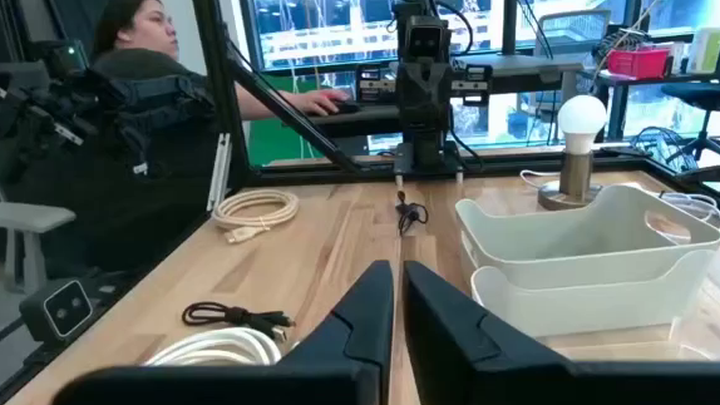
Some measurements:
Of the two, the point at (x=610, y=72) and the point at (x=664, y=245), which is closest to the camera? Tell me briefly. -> The point at (x=664, y=245), I think.
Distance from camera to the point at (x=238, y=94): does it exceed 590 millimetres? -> Yes
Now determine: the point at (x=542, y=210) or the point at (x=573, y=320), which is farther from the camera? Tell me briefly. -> I'd go with the point at (x=542, y=210).
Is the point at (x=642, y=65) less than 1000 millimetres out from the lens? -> No
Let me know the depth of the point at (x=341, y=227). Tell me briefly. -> 591 millimetres or so.
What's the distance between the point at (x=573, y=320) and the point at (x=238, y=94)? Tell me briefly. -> Estimated: 682 millimetres.
